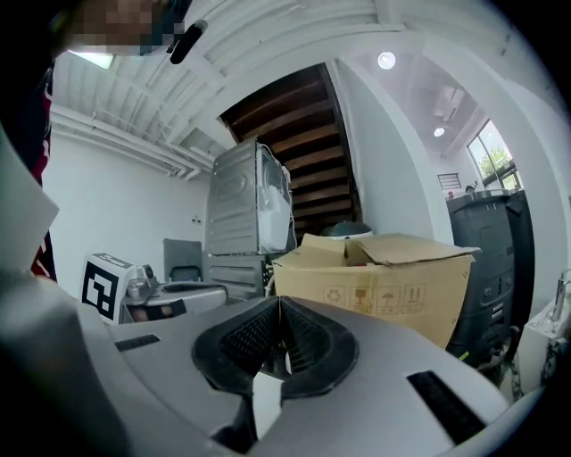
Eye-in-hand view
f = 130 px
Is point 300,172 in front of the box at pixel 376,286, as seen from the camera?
no

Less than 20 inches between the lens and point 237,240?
no

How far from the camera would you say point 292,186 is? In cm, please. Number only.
193

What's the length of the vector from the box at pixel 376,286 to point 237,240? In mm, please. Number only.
747

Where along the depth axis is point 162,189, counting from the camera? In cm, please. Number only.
169

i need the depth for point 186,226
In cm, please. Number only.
200

